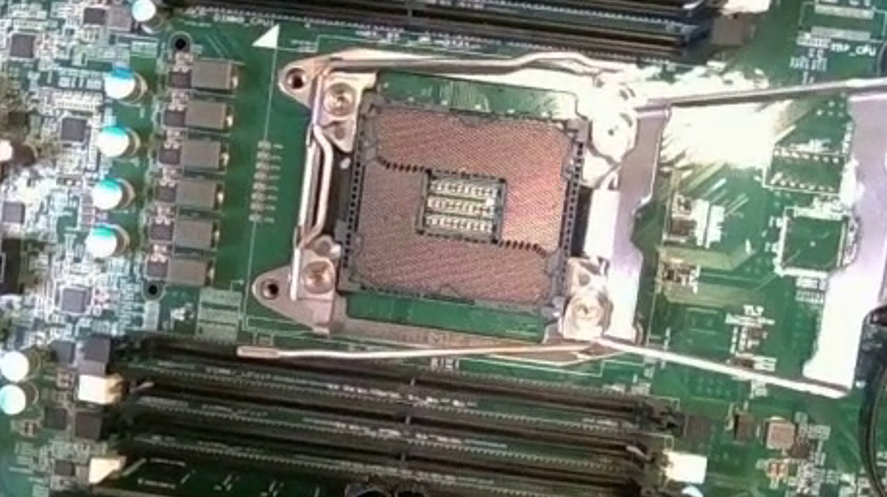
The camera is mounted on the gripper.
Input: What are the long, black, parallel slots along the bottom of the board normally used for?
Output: Holding memory modules
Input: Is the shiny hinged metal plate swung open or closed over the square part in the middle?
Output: The hinged metal plate is swung open.
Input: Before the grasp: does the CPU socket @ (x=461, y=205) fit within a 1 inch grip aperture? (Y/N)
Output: N
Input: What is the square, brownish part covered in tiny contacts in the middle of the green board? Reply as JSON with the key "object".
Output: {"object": "CPU socket"}
